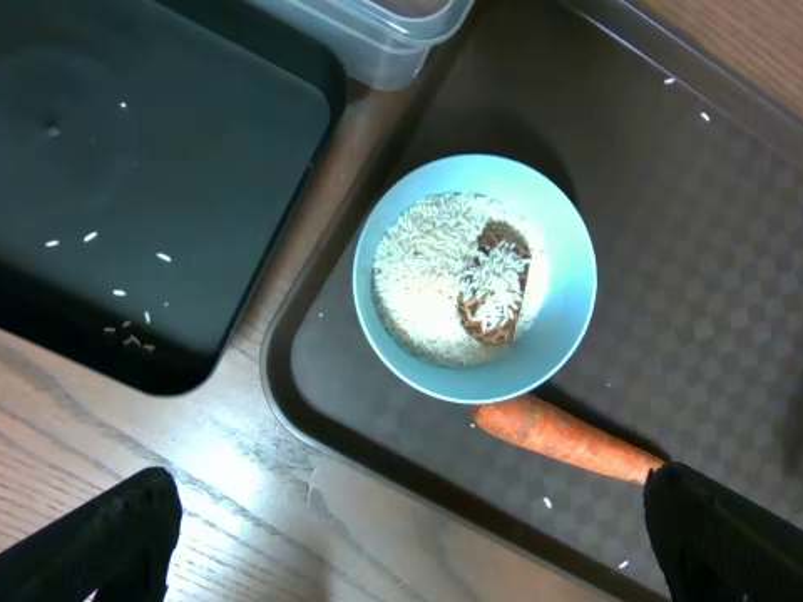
Operator: If the wrist camera were remounted upside down, on which side of the gripper would the carrot show up in its photos, left or right?
(A) left (B) right
Robot: A
Operator: After spinning the image a full circle, would the carrot lie right or left of centre?
(A) right (B) left
Robot: A
